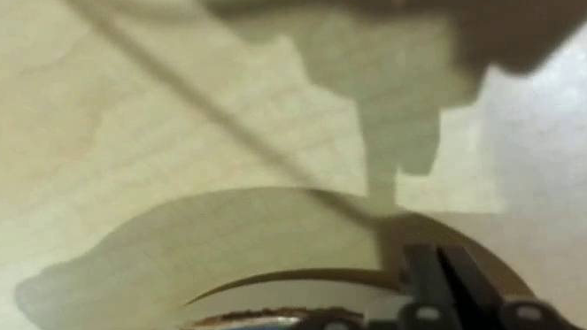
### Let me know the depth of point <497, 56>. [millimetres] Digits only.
158

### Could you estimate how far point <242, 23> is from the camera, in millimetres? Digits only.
163

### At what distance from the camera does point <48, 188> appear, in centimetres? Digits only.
21.2

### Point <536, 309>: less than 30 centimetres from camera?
Yes.

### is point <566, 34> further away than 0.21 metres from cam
No.

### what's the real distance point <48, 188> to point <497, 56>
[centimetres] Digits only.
14.2

